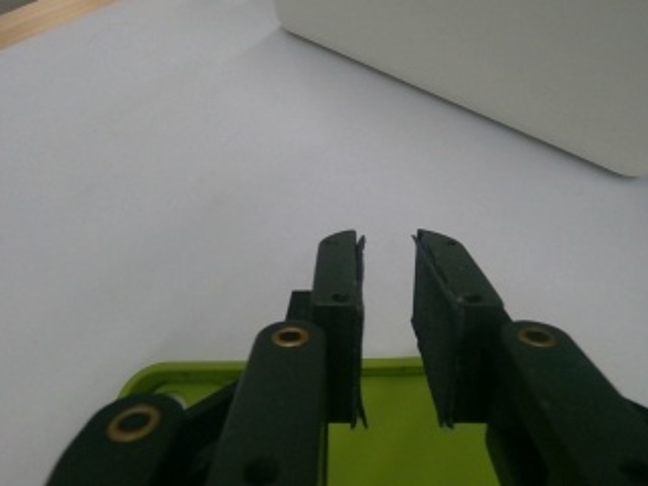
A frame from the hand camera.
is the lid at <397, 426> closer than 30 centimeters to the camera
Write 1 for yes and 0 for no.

1

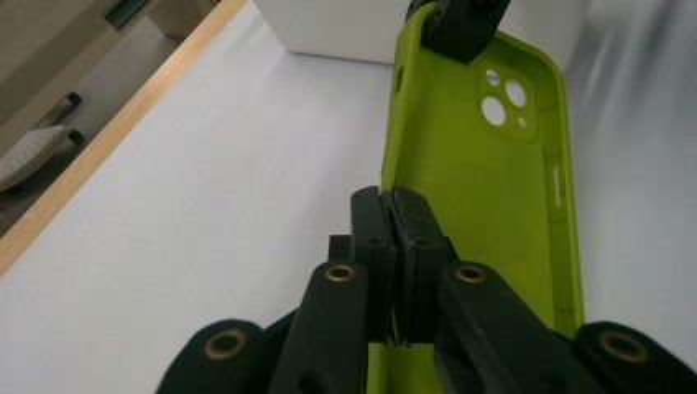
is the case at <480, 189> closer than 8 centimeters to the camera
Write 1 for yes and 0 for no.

0

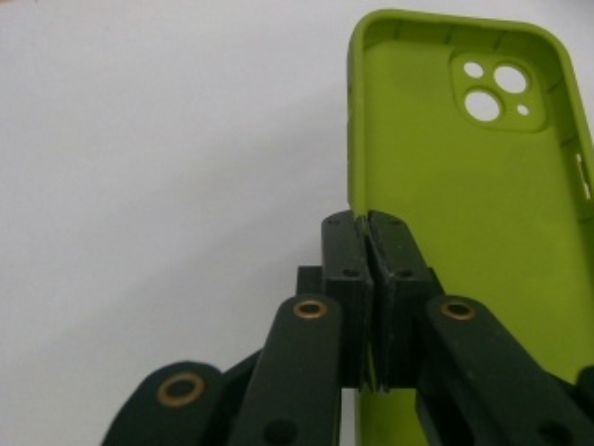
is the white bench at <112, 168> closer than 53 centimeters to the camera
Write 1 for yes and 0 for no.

1

